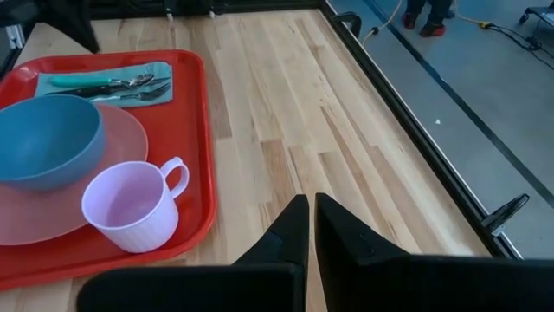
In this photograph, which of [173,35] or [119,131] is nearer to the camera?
[119,131]

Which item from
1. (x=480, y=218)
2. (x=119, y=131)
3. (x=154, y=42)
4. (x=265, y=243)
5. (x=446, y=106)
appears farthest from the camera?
(x=446, y=106)

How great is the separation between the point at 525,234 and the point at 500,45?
6.533ft

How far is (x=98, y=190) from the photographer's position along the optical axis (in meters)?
0.315

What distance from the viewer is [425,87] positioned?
2.085 metres

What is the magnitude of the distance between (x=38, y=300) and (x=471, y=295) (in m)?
0.434

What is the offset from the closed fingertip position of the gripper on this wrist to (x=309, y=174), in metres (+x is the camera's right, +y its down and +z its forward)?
(0.033, 0.008, 0.344)

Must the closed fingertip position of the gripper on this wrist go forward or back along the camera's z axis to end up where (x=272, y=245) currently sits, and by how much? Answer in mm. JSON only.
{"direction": "back", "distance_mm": 43}

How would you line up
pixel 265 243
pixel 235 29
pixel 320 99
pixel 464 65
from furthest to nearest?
1. pixel 464 65
2. pixel 235 29
3. pixel 320 99
4. pixel 265 243

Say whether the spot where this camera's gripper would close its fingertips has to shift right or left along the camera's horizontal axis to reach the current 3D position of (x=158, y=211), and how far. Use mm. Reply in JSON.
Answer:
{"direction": "left", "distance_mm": 145}

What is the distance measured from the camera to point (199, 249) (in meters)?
0.366

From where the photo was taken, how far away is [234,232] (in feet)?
1.258

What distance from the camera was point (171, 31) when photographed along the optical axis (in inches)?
26.86

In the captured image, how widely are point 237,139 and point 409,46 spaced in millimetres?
2456

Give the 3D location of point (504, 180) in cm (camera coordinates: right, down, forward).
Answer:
(125.8, 12.8, 158.2)

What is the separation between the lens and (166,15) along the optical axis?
725 millimetres

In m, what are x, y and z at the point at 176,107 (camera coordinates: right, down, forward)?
(-0.196, -0.092, 0.520)

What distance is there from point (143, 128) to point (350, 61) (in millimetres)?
469

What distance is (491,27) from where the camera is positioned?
270.8cm

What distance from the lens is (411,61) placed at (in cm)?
229.5

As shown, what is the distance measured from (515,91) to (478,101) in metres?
0.394

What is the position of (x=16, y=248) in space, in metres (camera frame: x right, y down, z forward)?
(-0.327, 0.111, 0.343)

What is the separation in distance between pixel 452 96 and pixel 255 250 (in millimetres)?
2373

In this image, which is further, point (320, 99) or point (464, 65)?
point (464, 65)

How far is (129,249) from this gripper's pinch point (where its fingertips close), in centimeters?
30.2

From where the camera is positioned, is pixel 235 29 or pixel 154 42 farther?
pixel 235 29

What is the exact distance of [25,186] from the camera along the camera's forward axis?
0.335 metres
